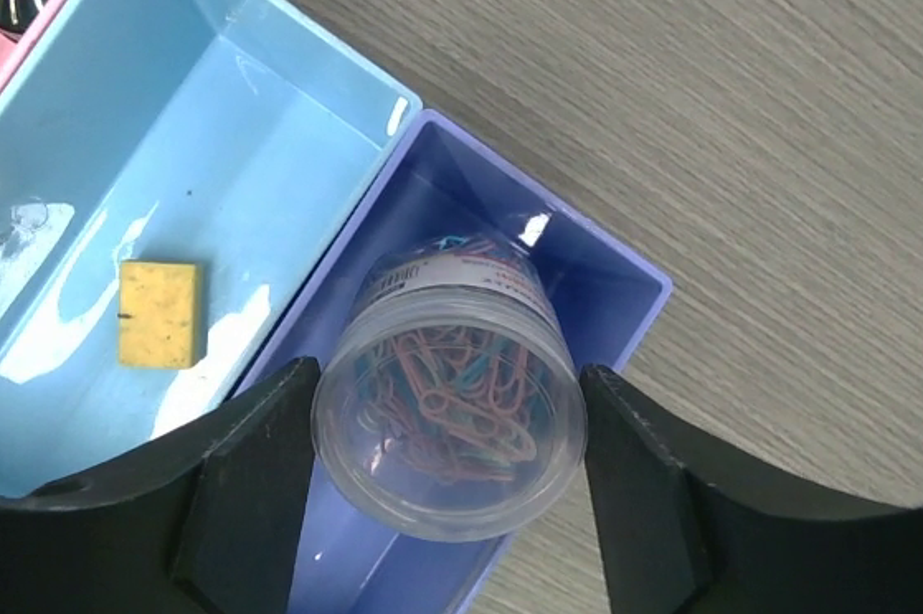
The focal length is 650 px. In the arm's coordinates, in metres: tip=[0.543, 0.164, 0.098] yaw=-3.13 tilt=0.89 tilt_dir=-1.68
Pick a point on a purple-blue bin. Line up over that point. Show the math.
Purple-blue bin: pixel (380, 596)
Where the gripper would land: (449, 380)
Offset right in the picture ≈ -0.014 m
Offset up in the picture ≈ -0.074 m
Picture right, in the arm's axes = (cos(yaw), sin(yaw)) = (cos(-3.13), sin(-3.13)) = (-1.000, -0.012)
Picture up, in the arm's axes = (-sin(yaw), cos(yaw)) = (0.012, -1.000)
Move = offset right * picture right + offset up * picture up = -0.014 * (-1.000, -0.012) + (-0.074) * (0.012, -1.000) = (0.013, 0.074) m
New position = tip + move = (0.543, 0.164) + (0.013, 0.074) = (0.556, 0.238) m
Distance to move = sqrt(0.013^2 + 0.074^2) = 0.075 m
Lined up to begin with (within 0.02 m)? 0.075 >= 0.02, so no
